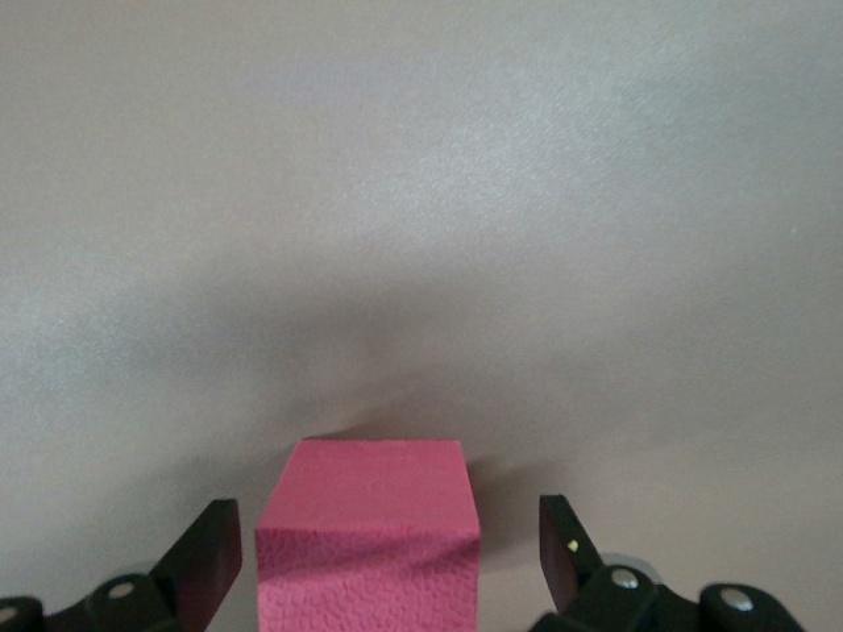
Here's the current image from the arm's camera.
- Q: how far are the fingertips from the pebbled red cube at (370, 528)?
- Around 34 millimetres.
